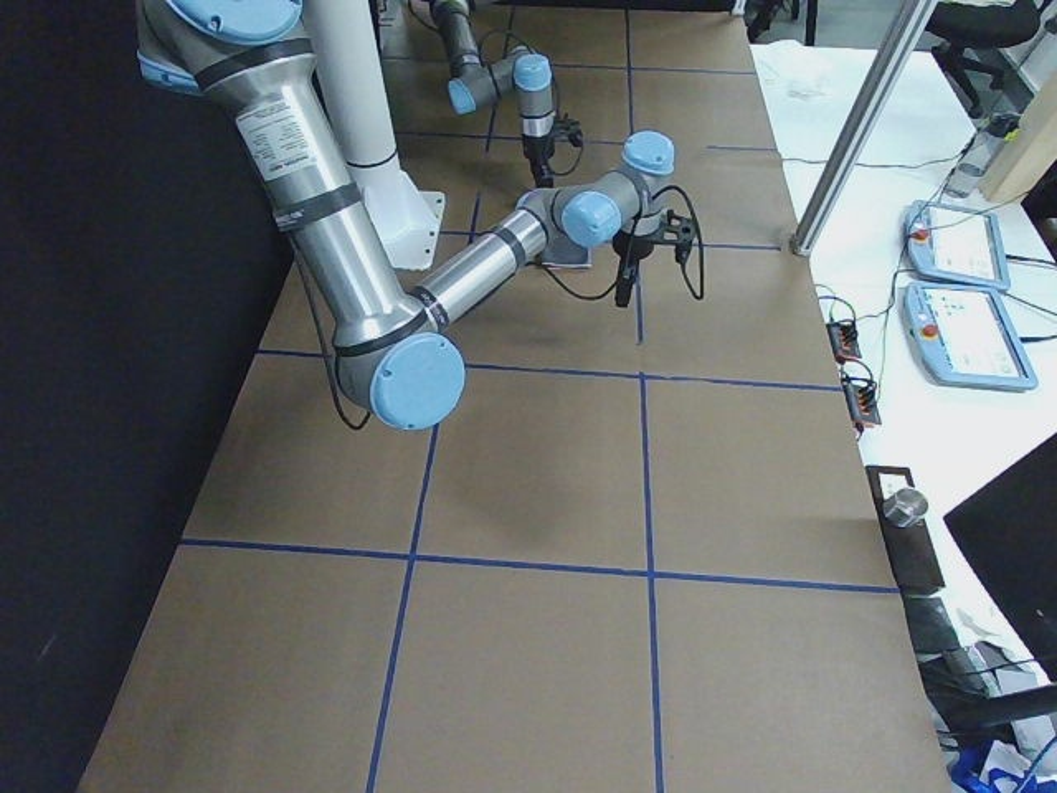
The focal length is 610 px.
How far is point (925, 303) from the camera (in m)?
1.45
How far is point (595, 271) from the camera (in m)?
1.41
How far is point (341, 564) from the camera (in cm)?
101.5
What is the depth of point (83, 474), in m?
0.92
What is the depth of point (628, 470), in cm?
111.6
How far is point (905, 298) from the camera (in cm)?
147.8
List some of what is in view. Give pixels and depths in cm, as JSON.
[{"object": "pink towel with white edge", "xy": [562, 251], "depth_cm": 143.0}, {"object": "silver metal cylinder", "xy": [905, 506], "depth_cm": 109.0}, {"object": "aluminium frame post", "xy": [905, 27], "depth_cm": 102.0}, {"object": "black flat plate", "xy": [912, 552], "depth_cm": 106.4}, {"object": "black office chair", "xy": [970, 27], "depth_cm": 298.2}, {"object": "black monitor", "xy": [1008, 529], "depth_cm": 88.3}]
